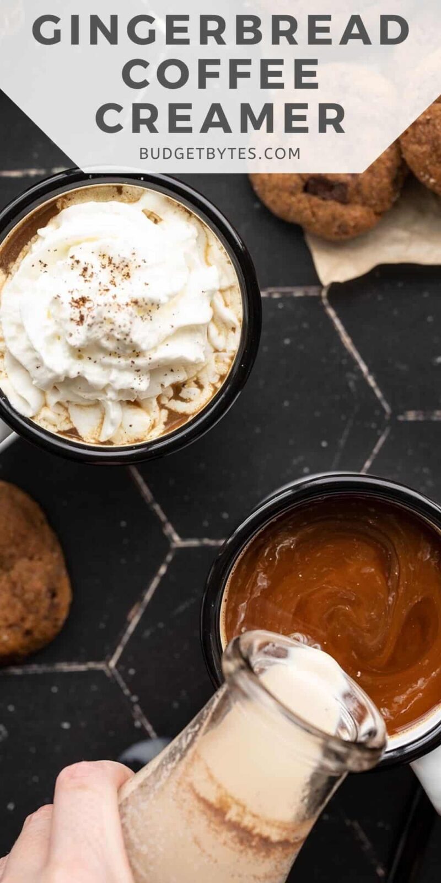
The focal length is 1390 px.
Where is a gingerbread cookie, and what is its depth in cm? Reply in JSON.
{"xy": [334, 197], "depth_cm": 55.7}
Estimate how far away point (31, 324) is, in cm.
50.1
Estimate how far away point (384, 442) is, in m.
0.577
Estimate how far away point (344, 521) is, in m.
0.520
